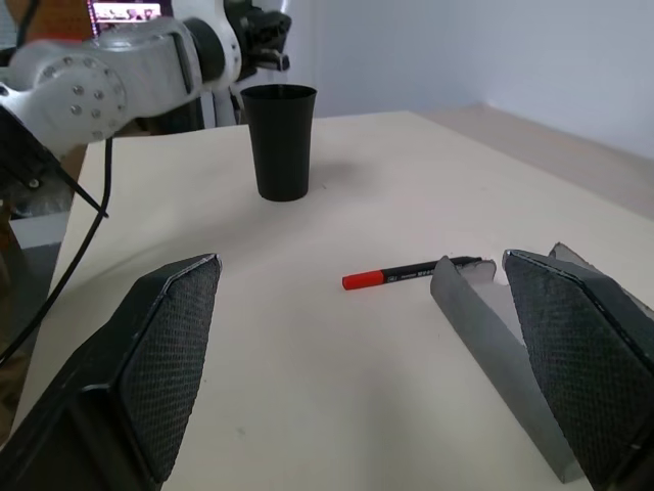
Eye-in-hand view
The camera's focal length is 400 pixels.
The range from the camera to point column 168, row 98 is 28.4 centimetres.
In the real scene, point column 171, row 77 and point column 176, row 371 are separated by 26.4 centimetres, point to point.
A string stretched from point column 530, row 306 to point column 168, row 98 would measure 27.6 centimetres.
